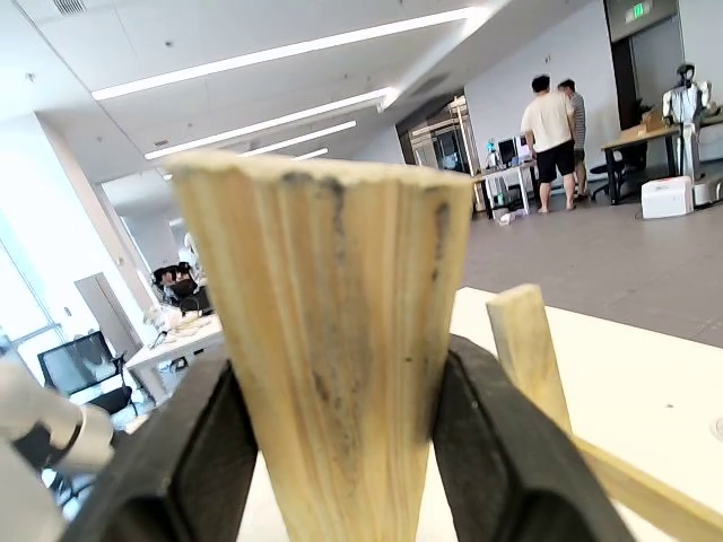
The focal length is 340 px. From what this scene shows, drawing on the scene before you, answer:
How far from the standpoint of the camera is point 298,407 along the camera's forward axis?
6.9 centimetres

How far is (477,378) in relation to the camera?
6.7 centimetres

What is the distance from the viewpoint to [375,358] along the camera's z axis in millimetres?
66

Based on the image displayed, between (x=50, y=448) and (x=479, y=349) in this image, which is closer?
(x=479, y=349)

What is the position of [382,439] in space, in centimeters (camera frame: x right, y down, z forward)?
(0.6, 3.0, 7.5)

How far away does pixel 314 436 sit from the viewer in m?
0.074

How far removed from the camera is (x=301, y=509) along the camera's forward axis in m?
0.085

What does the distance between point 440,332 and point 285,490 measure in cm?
5.4

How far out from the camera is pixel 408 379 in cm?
6.9

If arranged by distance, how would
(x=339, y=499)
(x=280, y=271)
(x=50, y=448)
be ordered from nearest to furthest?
(x=280, y=271), (x=339, y=499), (x=50, y=448)

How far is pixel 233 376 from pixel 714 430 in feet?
1.541

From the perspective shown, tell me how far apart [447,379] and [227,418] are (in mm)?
45

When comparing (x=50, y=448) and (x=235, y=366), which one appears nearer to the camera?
(x=235, y=366)

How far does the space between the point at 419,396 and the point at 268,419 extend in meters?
0.032

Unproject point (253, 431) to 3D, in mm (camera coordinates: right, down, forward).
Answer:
(-22, 29, 76)

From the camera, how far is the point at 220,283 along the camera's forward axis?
59mm

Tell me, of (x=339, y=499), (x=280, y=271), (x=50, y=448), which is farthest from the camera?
(x=50, y=448)

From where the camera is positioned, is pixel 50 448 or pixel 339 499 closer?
pixel 339 499

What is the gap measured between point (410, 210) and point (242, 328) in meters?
0.036

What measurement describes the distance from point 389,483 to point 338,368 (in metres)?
0.038

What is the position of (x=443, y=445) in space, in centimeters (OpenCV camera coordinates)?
(2.0, 3.2, 7.6)

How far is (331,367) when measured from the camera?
2.54 inches

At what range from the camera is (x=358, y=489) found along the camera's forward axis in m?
0.082
